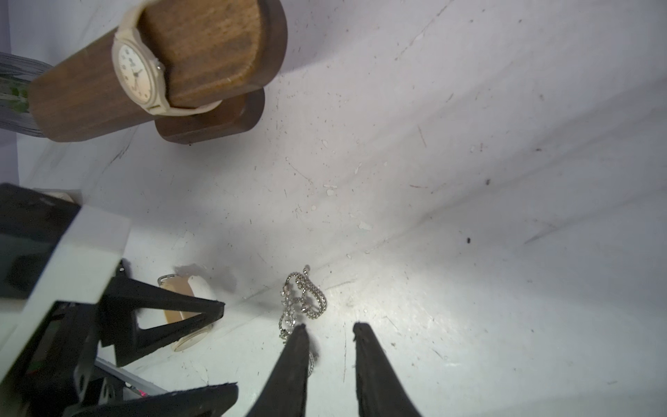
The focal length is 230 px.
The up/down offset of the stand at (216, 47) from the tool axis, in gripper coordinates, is 0.101 meters up.
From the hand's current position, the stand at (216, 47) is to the left.
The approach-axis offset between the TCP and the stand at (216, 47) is 0.074 meters.
